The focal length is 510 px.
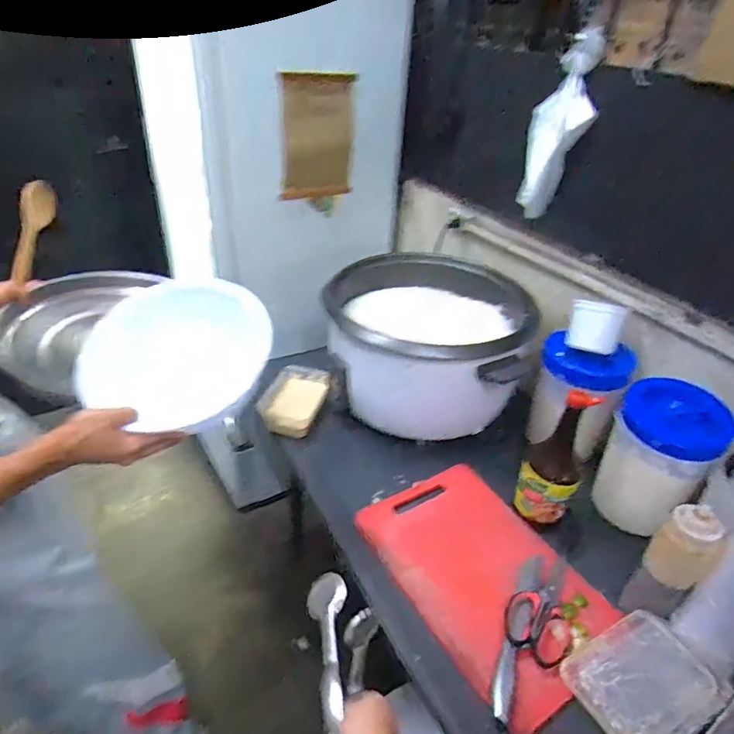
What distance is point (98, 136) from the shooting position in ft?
5.144

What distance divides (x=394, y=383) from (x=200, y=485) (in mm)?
1209

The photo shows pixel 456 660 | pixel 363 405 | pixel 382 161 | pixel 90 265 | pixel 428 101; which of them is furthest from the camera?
pixel 90 265

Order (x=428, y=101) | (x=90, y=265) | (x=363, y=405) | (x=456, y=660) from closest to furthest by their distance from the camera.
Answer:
(x=456, y=660) < (x=363, y=405) < (x=428, y=101) < (x=90, y=265)

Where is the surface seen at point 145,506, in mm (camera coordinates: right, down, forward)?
(-711, 449, 1625)

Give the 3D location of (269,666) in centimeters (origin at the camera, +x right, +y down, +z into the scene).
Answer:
(-28.2, 87.0, 146.9)

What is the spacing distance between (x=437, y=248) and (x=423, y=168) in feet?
0.790

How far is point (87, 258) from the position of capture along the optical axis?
1.727 m

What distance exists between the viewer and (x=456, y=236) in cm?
129.4

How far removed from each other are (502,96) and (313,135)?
0.460 m

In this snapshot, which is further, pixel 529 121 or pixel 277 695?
pixel 277 695

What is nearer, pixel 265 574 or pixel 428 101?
pixel 428 101

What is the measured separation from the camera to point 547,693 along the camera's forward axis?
0.668 metres

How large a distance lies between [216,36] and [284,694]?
1.659 metres

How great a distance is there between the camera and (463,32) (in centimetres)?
118.1

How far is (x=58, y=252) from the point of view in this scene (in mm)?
1693

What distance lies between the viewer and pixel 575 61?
38.38 inches

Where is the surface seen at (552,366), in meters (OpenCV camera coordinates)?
(0.383, -0.001, 1.044)

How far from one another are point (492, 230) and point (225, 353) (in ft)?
2.508

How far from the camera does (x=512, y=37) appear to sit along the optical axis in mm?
1086

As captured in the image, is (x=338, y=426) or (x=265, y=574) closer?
(x=338, y=426)

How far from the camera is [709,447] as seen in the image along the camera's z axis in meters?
0.817

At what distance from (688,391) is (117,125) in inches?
66.22
